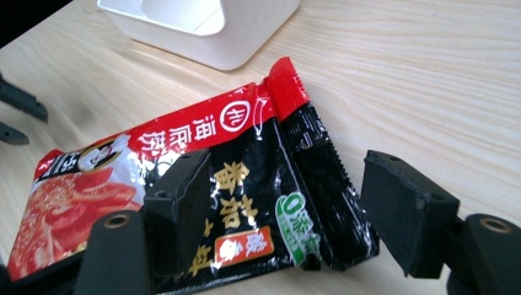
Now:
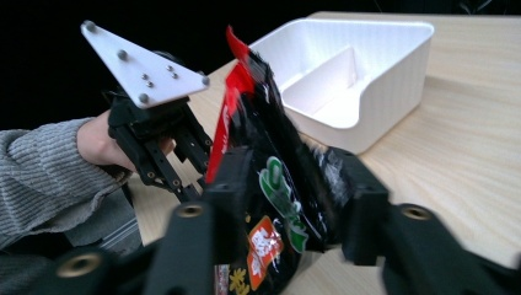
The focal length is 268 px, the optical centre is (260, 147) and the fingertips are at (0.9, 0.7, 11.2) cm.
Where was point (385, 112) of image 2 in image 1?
[258, 14]
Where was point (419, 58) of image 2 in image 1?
out of view
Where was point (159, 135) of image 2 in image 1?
out of view
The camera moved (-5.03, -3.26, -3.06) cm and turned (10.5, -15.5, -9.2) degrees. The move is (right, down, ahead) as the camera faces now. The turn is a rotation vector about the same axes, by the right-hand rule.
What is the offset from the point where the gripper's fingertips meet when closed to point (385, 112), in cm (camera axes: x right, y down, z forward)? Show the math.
In image 1: (258, 14)
Lens distortion: small
Without the rotation = (258, 14) rotated by (-10.5, 15.5, 9.2) degrees = (347, 73)
Disparity in y = 73 − 112 = -39 px
Pixels from centre = 73 − 147 = -74 px
Depth = (focal length × move down − pixels from centre × move ahead) ÷ disparity = (268 × (-3.26) − (-74) × (-3.06)) ÷ (-39) = (-873.68 − 226.44) ÷ (-39) = -1100.12 ÷ (-39) = 28.2 cm
Right of the camera = (x − centre x) × depth ÷ focal length = (385 − 260) × 28.2 ÷ 268 = 13.2 cm
Down from the camera = (y − centre y) × depth ÷ focal length = (112 − 147) × 28.2 ÷ 268 = -3.7 cm
From the fingertips = (right, down, depth) − fingertips = (13.2, -3.7, 28.2) − (0.9, 0.7, 11.2) = (12.3, -4.4, 17.0) cm
Between the fingers? no
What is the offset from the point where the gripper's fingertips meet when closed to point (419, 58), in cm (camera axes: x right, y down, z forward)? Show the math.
In image 1: out of view, so can't triangulate
Estimated depth ≈ 26.6 cm
Right of the camera ≈ 16.0 cm
Down from the camera ≈ -8.9 cm
From the fingertips = (right, down, depth) − fingertips = (16.0, -8.9, 26.6) − (0.9, 0.7, 11.2) = (15.1, -9.6, 15.4) cm
Between the fingers? no
